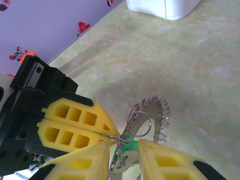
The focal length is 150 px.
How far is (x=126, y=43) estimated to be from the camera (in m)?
0.473

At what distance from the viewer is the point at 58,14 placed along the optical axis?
57.4cm

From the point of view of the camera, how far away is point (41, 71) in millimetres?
141

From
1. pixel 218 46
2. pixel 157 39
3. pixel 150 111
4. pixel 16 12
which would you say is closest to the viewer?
pixel 150 111

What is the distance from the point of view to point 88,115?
122mm

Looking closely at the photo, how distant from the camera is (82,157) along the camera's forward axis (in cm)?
7.1

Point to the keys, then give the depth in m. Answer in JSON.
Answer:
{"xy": [125, 147], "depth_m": 0.123}

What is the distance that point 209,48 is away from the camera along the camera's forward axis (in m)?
0.364

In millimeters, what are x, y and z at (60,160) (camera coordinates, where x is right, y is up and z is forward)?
(-28, -32, 67)

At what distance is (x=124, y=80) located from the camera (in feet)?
1.313

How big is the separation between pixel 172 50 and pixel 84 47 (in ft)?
1.031

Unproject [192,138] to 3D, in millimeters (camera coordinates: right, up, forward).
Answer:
(137, -93, 277)

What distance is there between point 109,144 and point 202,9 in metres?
0.502

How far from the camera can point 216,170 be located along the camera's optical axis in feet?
0.798

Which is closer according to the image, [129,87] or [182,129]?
[182,129]

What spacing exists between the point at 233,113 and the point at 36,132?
12.80 inches

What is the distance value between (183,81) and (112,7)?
0.552 m

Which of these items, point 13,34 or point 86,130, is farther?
point 13,34
